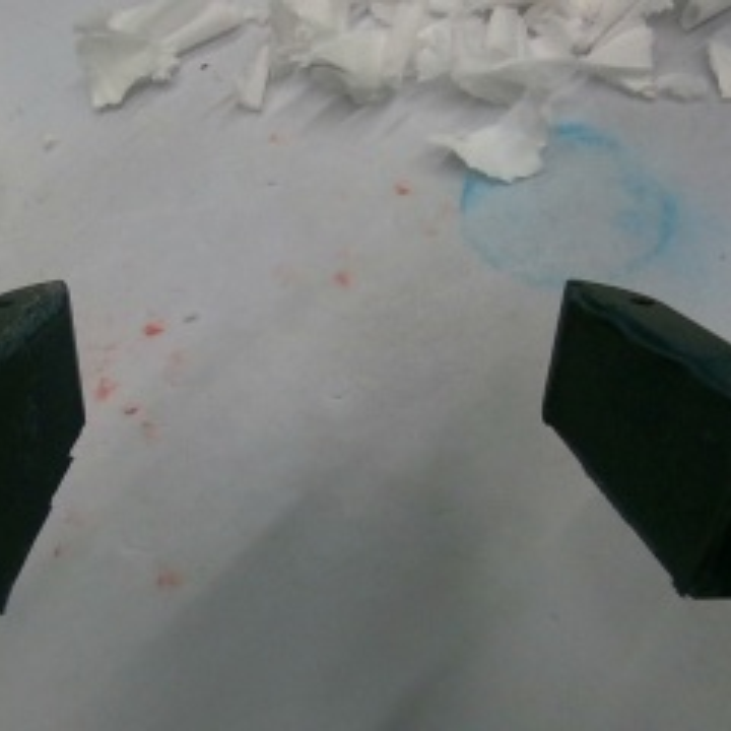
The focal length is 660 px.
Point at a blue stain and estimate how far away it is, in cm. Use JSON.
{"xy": [583, 220], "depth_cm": 14.5}
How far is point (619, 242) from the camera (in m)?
0.141
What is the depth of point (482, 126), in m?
0.165
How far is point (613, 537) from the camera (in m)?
0.112
